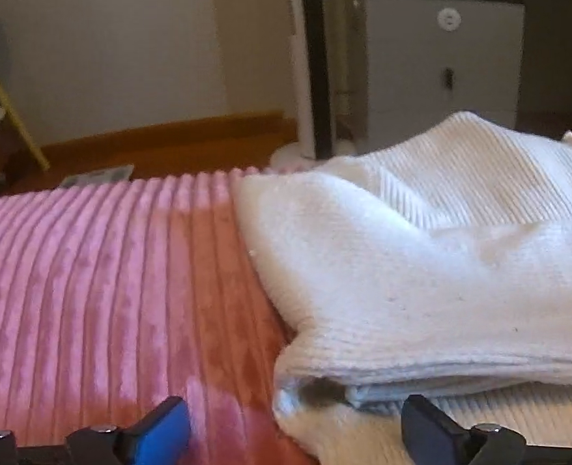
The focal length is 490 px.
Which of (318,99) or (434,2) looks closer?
(434,2)

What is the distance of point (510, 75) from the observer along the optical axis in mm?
1062

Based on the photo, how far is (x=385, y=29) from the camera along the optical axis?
1021mm

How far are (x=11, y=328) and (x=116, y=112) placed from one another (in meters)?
1.567

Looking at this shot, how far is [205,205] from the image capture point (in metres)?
0.283

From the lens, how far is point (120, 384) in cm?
16.4

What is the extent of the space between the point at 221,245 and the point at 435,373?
14.2 centimetres

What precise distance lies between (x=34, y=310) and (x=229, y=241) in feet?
0.338

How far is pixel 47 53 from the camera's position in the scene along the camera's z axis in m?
1.464

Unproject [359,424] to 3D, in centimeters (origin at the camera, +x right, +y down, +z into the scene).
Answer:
(2.2, 5.6, 13.5)

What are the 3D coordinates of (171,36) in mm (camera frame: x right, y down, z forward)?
(-370, -644, 1469)

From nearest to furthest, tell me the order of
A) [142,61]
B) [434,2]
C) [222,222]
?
[222,222] → [434,2] → [142,61]

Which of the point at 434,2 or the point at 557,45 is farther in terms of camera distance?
the point at 557,45

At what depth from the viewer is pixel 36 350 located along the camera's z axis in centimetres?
17.5

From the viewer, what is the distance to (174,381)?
0.167 m

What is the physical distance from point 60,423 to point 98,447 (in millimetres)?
76

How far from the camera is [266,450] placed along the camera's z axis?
0.464 ft

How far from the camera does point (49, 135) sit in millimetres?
1630

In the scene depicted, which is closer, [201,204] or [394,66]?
[201,204]

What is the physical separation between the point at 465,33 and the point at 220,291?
1.038m

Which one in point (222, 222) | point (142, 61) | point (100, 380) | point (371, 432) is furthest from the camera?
point (142, 61)

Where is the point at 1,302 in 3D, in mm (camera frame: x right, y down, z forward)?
(-133, 29, 199)

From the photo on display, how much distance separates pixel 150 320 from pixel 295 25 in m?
1.153
